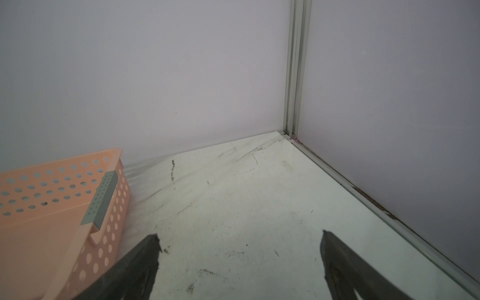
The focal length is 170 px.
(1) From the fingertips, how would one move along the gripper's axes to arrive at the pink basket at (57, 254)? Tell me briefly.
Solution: Looks like 22.6 centimetres left, 12.4 centimetres down and 7.2 centimetres forward.
